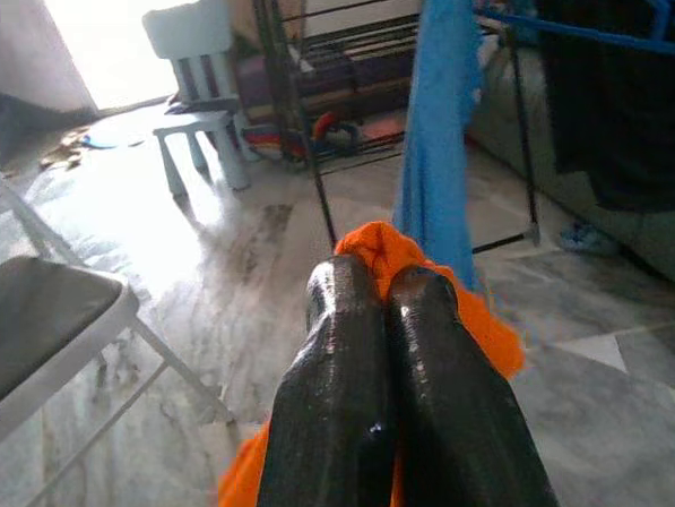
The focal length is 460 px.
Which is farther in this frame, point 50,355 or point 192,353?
point 192,353

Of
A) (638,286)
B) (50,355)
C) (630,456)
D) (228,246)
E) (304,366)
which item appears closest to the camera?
(304,366)

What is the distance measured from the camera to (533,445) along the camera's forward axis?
60 millimetres

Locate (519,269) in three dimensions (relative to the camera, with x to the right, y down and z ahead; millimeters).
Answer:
(456, 41, 1146)

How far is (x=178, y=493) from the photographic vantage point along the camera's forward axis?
2.696 feet

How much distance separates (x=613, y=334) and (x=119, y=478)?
3.340 ft

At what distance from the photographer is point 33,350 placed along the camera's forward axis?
0.602m

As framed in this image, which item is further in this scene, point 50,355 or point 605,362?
point 605,362

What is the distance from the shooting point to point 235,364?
103.5cm

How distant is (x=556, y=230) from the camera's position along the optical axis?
124.9cm

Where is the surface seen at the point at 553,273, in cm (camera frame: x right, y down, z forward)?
(53.0, 4.8, 112.0)

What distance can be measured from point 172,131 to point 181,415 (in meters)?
1.011

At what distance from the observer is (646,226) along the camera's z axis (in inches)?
39.14

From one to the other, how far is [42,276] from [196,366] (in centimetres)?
39.6

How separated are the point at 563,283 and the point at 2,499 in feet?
4.064

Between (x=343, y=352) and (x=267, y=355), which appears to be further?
(x=267, y=355)

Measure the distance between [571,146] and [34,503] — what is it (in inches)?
44.54

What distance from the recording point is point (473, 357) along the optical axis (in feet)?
0.220

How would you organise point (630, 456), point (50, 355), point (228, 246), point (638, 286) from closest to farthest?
point (50, 355) < point (630, 456) < point (638, 286) < point (228, 246)

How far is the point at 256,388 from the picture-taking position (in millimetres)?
974

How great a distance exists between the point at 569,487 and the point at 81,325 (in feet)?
2.574

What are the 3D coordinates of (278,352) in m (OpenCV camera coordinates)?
(-0.133, 0.223, 1.046)

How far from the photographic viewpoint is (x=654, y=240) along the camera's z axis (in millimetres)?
987
